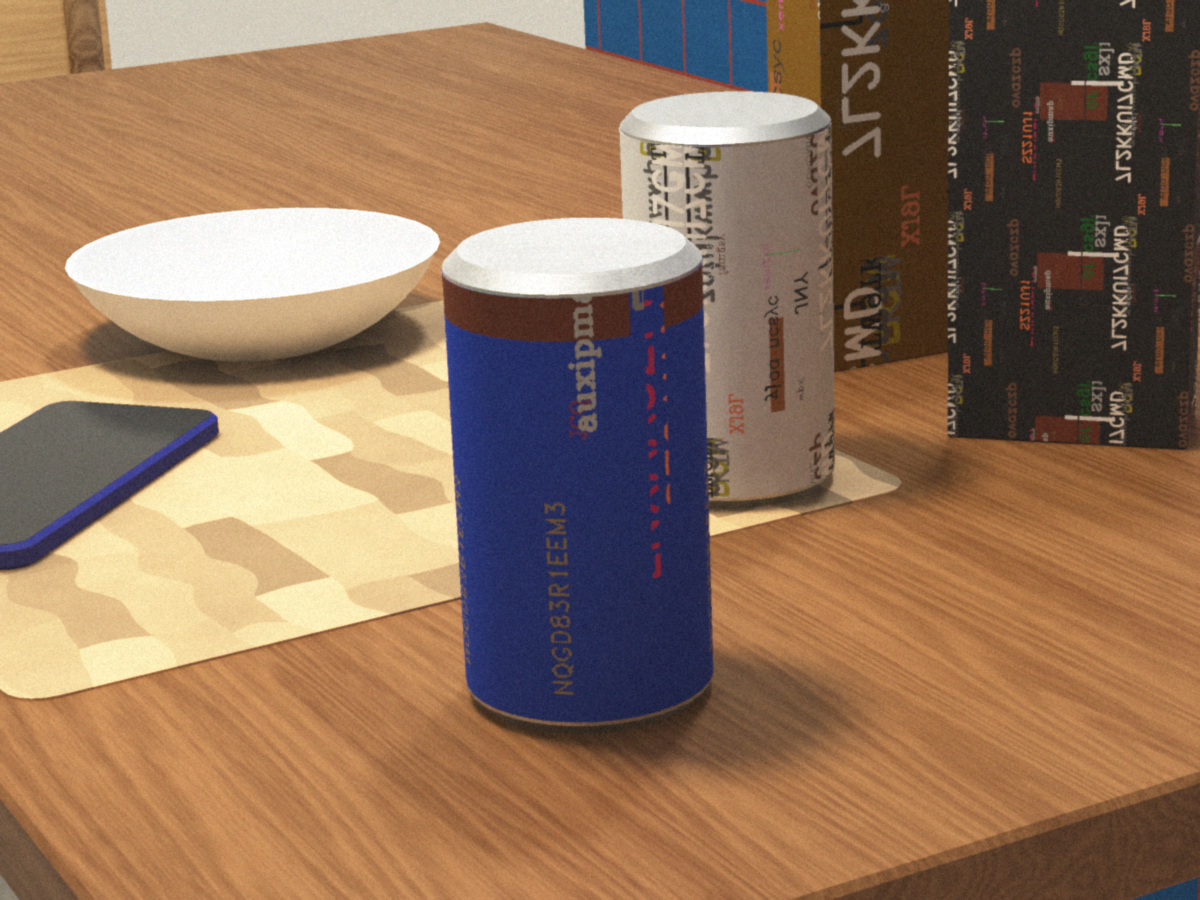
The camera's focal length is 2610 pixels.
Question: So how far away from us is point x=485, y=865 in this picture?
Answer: 23.8 in

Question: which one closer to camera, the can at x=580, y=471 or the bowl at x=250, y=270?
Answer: the can

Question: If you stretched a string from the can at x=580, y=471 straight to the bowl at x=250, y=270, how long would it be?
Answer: 18.4 in

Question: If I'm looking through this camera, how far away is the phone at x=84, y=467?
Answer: 34.0 in

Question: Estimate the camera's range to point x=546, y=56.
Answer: 64.0 in

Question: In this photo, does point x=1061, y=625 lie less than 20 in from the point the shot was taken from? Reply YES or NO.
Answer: NO

